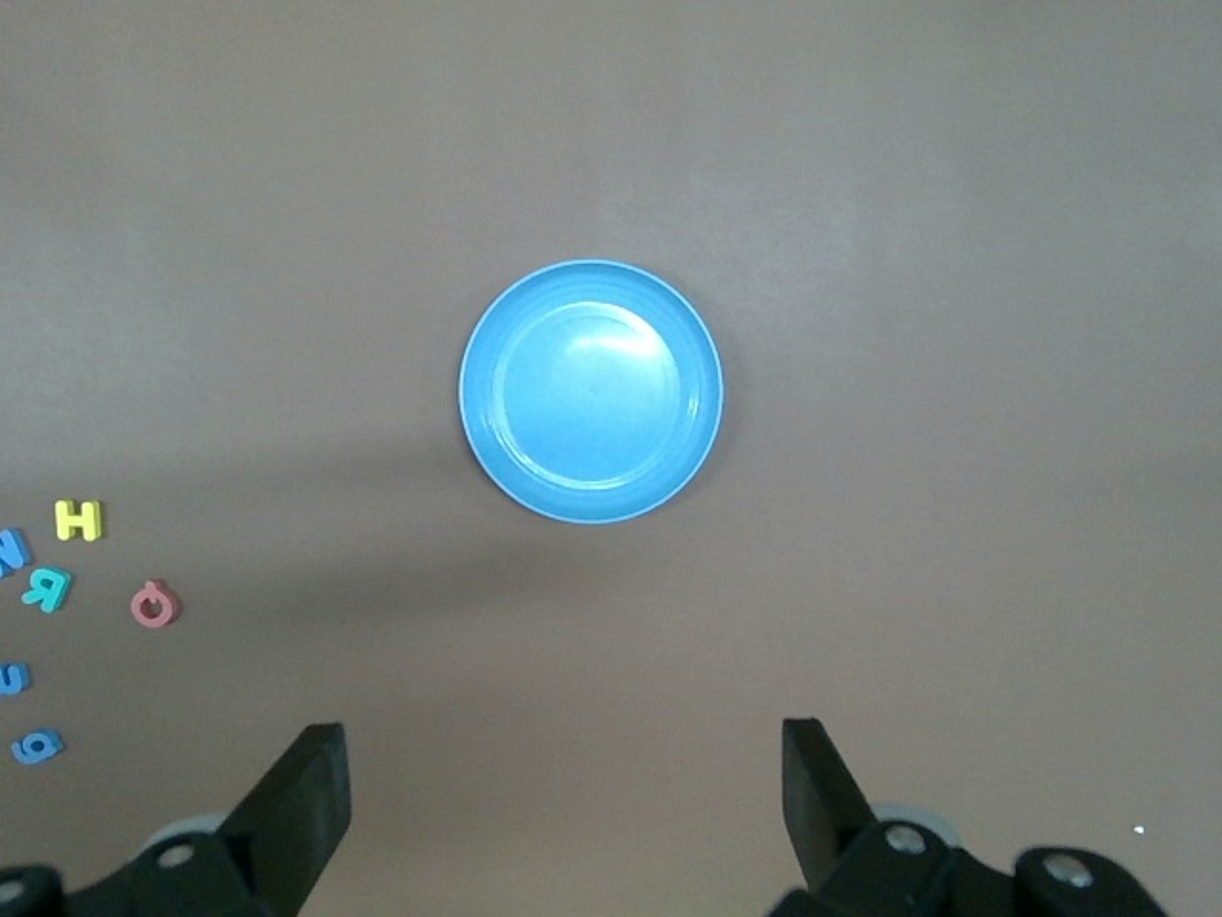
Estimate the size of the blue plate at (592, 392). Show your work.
True span ≈ 19.9 cm
Edge pixels: (459, 392), (724, 392)
Apparent span = 724 − 459 = 265 px
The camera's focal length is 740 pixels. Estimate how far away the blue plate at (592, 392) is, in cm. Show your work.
Distance = focal length × true span / apparent span = 740 × 19.9 / 265 = 55.6 cm
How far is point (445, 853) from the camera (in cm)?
63.1
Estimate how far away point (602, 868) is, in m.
0.635
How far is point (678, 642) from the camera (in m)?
0.607
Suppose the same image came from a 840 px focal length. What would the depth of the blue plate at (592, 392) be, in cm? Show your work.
Distance = focal length × true span / apparent span = 840 × 19.9 / 265 = 63.1 cm
